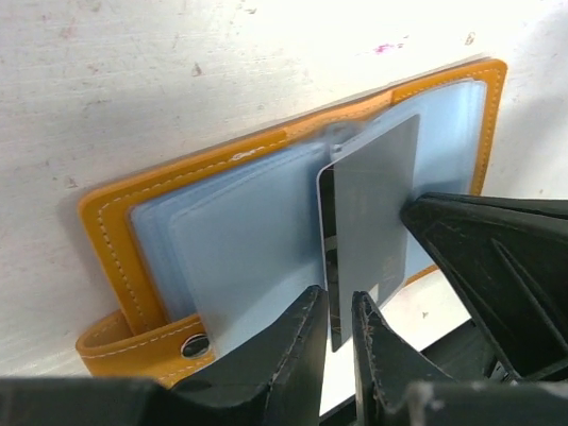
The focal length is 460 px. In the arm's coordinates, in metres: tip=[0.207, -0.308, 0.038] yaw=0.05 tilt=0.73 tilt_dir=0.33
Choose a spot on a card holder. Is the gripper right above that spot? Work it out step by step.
Card holder: at (113, 240)
Spot straight below the gripper: (293, 258)
Gap right in the picture ≈ -0.051 m
Gap up in the picture ≈ 0.033 m
Picture right, in the arm's axes = (cos(yaw), sin(yaw)) = (cos(0.05), sin(0.05)) = (0.999, 0.050)
Picture up, in the arm's axes = (-sin(yaw), cos(yaw)) = (-0.050, 0.999)
Move = gap right × picture right + gap up × picture up = -0.051 × (0.999, 0.050) + 0.033 × (-0.050, 0.999) = (-0.053, 0.030) m
Target = tip + move = (0.207, -0.308) + (-0.053, 0.030) = (0.154, -0.278) m
Length of the move = √((-0.053)² + 0.030²) = 0.061 m
Lined up (within 0.02 m)? 0.061 ≥ 0.02, so no
